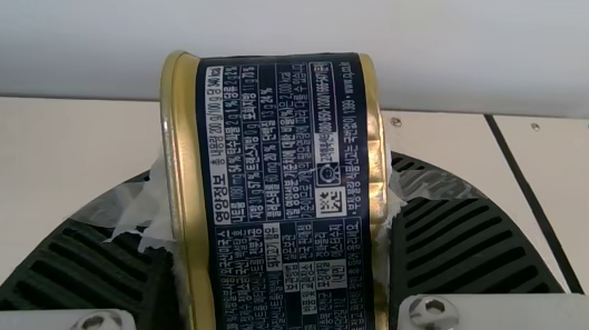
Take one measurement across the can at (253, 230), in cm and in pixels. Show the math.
Physical size: about 4.6 cm
Edge pixels: (174, 239), (385, 216)
Apparent size = sqrt((385 - 174)^2 + (239 - 216)^2) = 212 px
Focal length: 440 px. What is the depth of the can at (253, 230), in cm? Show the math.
Distance = focal length * physical size / apparent size = 440 * 4.6 / 212 = 9.5 cm
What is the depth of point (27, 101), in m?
0.391
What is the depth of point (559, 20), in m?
0.533
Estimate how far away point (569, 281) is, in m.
0.494
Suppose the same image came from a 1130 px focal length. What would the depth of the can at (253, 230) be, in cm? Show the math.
Distance = focal length * physical size / apparent size = 1130 * 4.6 / 212 = 24.5 cm
